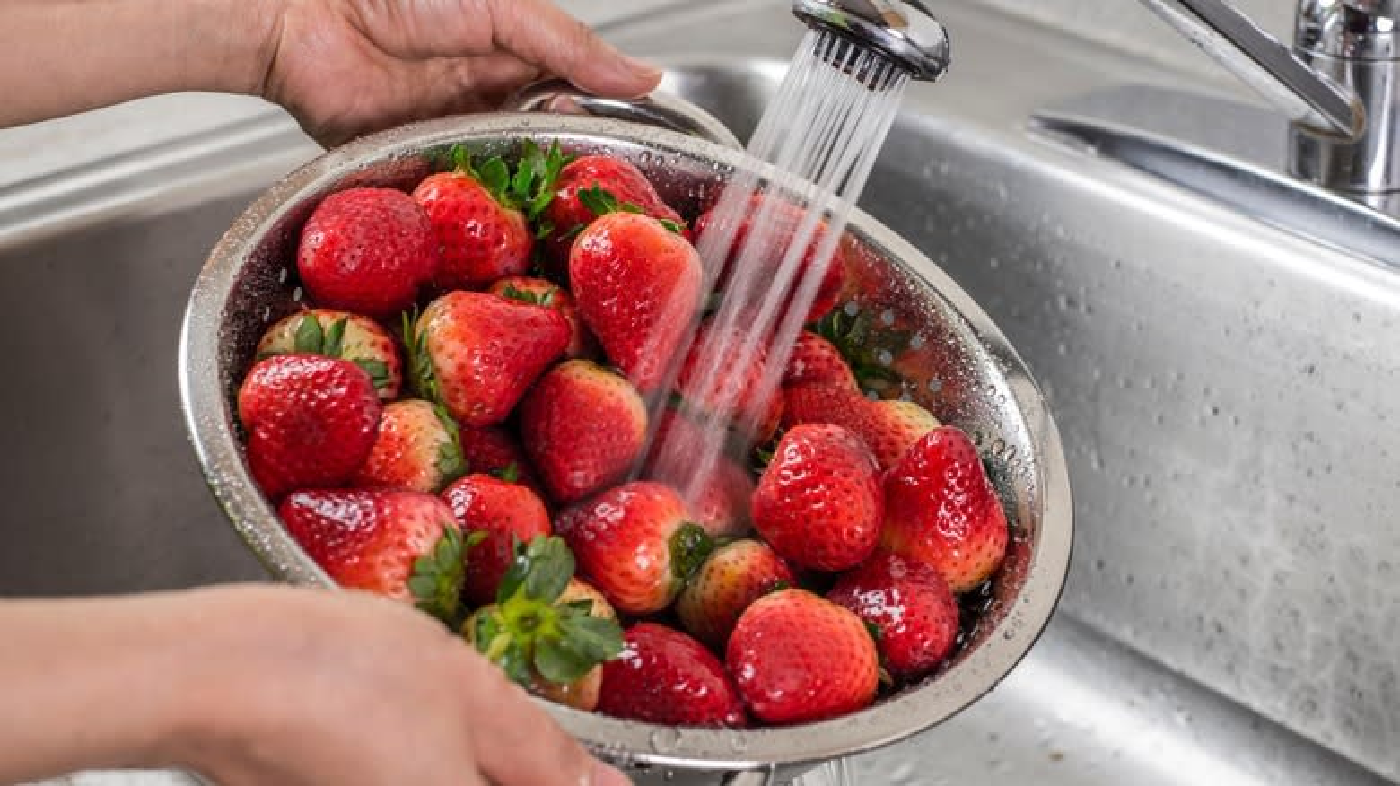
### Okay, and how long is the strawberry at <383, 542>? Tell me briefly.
I make the strawberry at <383, 542> about 0.051 metres.

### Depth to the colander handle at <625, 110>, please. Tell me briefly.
0.895 metres.

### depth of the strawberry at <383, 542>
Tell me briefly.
I'd say 0.676 metres.

